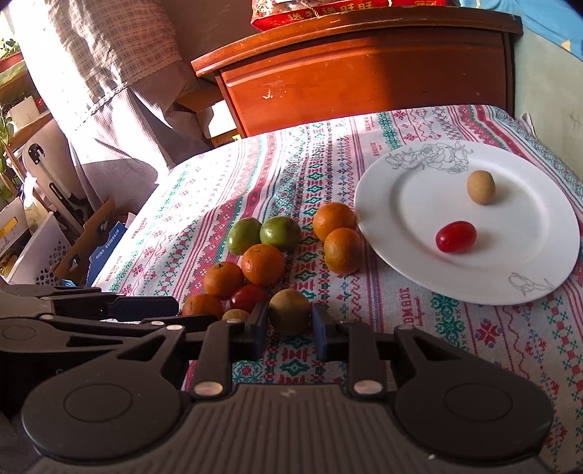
From this vantage point, how far off is the surface at (311, 197)? No need to be exact.
Around 265 mm.
checking depth order, the surface at (271, 133) or the surface at (137, 121) nearer the camera?
It looks like the surface at (271, 133) is nearer.
From the camera's point of view, is the surface at (157, 145) or the surface at (394, 263) farther away?
The surface at (157, 145).
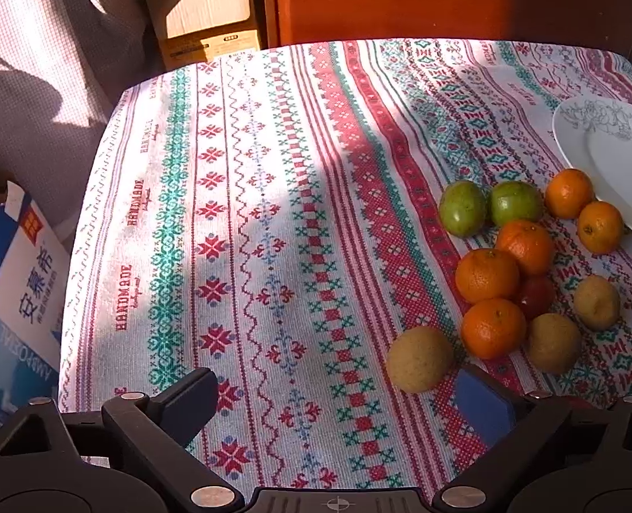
From this vantage point, how far off is the surface at (308, 67)? No need to be exact.
Around 346 mm.
checking depth order, the surface at (22, 7) or the surface at (52, 63) nearer the camera?
It looks like the surface at (22, 7) is nearer.
From the camera's point of view, is the surface at (595, 389) or the surface at (74, 141) farther away?
The surface at (74, 141).
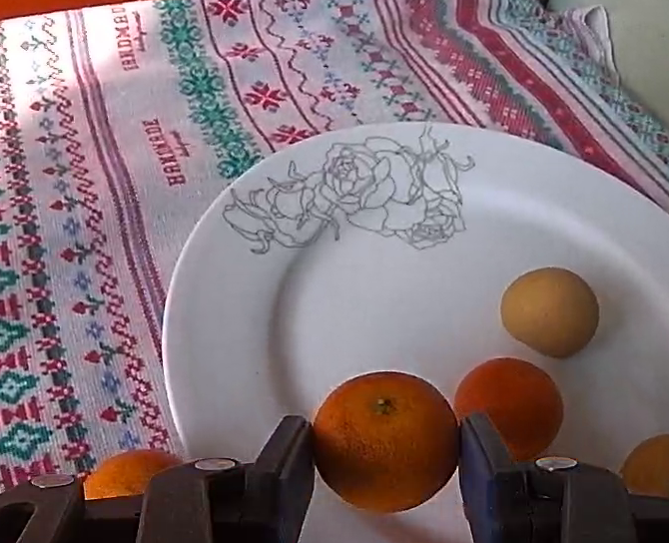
From this vantage point, how far off is the surface at (520, 16)? No need to be exact.
Around 383 mm.
checking depth order, the surface at (170, 540) or the surface at (442, 449) nearer the camera?
It looks like the surface at (170, 540) is nearer.
From the camera's point of view, is the surface at (645, 292) or the surface at (72, 418) farther away?
The surface at (645, 292).
